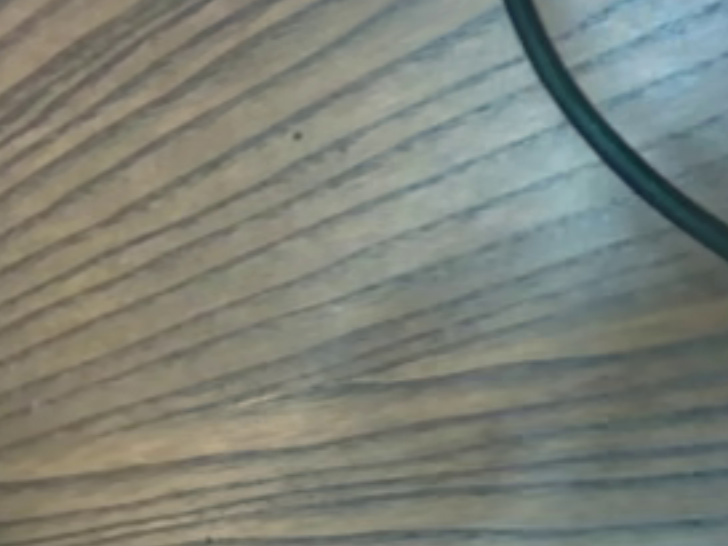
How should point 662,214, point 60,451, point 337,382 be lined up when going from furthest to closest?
point 60,451, point 337,382, point 662,214

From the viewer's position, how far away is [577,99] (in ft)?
0.560

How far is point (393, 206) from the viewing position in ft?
0.616

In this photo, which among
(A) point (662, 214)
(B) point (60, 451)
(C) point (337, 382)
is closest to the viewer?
(A) point (662, 214)

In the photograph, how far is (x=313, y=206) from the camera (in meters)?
0.194

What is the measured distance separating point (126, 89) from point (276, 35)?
41mm

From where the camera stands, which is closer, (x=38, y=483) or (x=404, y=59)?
(x=404, y=59)

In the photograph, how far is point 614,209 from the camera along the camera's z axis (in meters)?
0.171

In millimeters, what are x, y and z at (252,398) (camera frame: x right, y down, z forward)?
(-27, 30, 205)

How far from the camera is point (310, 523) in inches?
7.96

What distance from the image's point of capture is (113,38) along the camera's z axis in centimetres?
20.9

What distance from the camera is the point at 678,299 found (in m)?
0.168

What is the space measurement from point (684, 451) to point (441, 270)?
2.40 inches

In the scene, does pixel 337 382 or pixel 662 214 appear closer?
pixel 662 214

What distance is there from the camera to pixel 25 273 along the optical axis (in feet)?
0.741

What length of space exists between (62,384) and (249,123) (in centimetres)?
8.7

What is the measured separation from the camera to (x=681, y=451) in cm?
17.1

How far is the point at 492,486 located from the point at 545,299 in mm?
42

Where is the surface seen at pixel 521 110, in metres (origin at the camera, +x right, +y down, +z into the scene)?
(0.031, -0.032, 0.176)

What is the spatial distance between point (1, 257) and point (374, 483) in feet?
0.381

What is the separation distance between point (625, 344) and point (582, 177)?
0.034 meters

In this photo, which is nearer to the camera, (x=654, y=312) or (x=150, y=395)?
(x=654, y=312)

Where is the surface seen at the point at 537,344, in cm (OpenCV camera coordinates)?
(3.6, 1.5, 17.9)
